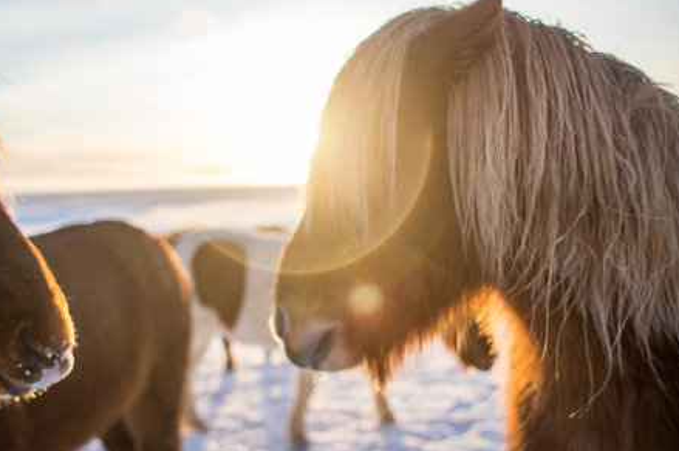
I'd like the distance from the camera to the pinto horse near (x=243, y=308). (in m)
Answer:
Roughly 3.03m from the viewpoint.
